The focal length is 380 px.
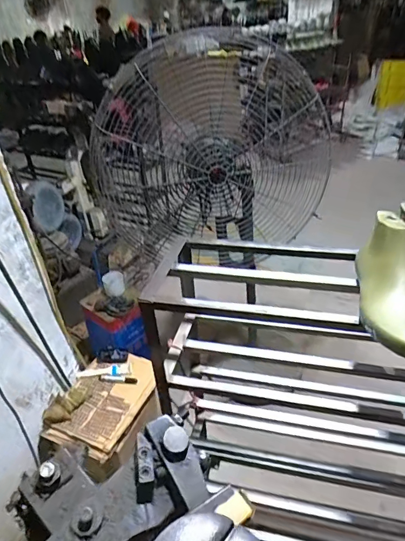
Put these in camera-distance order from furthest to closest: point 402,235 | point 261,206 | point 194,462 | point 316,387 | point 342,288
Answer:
point 261,206
point 316,387
point 342,288
point 402,235
point 194,462

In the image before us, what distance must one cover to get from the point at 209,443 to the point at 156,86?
1.03 m

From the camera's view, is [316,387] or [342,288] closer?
[342,288]

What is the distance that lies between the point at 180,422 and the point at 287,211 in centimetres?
108.9

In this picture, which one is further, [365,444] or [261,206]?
[261,206]

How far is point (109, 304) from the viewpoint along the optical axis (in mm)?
1684

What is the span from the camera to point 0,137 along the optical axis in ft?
5.36

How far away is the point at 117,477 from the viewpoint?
1.314ft

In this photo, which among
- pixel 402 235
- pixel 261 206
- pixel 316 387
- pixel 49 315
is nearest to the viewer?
pixel 402 235

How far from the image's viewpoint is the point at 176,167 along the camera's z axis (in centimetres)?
123.2

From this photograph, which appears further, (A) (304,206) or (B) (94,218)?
(B) (94,218)

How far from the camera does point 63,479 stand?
422 mm

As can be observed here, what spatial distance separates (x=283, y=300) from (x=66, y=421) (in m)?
0.83

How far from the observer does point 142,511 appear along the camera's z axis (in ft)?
1.26

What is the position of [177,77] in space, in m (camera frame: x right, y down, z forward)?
(-0.071, -0.560, 1.113)

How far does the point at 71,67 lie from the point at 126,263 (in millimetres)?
1252

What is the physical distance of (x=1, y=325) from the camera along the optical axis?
99.6 centimetres

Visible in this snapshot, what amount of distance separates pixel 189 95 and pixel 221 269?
2.210 feet

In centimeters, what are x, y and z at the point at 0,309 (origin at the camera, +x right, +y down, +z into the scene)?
(-51.8, 10.1, 98.6)

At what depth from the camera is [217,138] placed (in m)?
1.21

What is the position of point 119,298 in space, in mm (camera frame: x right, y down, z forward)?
(-369, 125, 1710)

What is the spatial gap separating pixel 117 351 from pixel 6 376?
16.29 inches

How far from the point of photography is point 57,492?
0.41 meters
